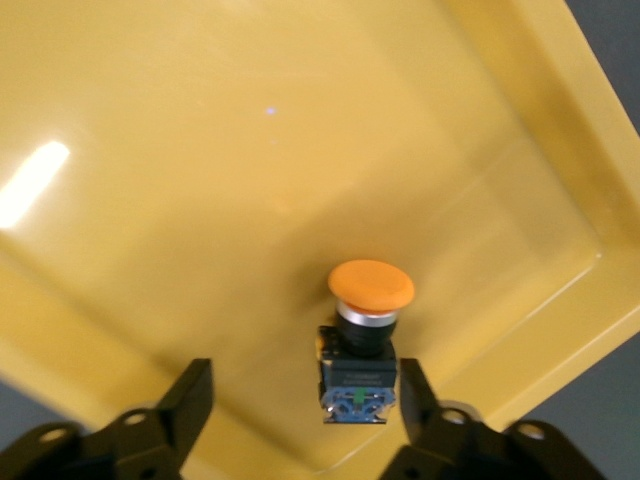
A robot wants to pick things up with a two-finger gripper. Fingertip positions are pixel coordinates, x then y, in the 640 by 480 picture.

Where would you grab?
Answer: [[294, 328], [407, 333]]

